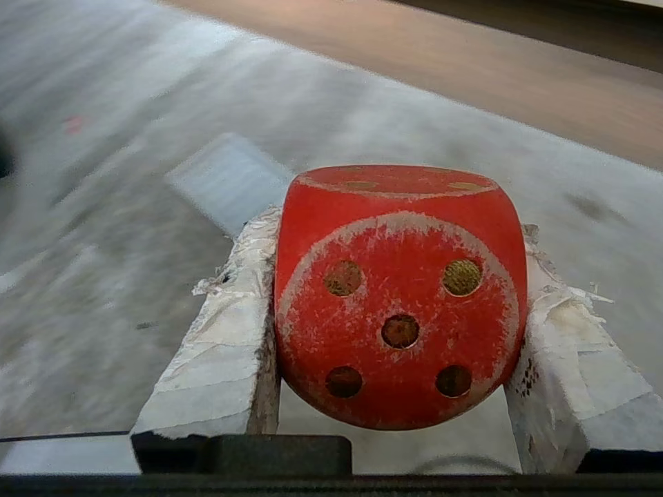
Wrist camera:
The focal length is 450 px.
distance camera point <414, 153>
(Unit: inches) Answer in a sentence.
Point <414, 153> has a depth from the camera of 36.9in.
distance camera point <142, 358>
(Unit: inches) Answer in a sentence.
Along the camera's viewing axis, point <142, 358> is 30.5in out.
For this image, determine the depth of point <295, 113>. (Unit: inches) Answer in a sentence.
The camera is separated from point <295, 113> by 41.7in.
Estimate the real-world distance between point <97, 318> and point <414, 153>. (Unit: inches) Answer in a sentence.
The estimated distance from point <414, 153> to point <97, 318> is 27.3in.
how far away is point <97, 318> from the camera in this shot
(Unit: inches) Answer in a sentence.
In this image, the depth of point <97, 318> is roughly 32.6in.
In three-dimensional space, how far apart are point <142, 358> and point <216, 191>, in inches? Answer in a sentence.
A string stretched from point <142, 358> to point <216, 191> would measure 14.5in.
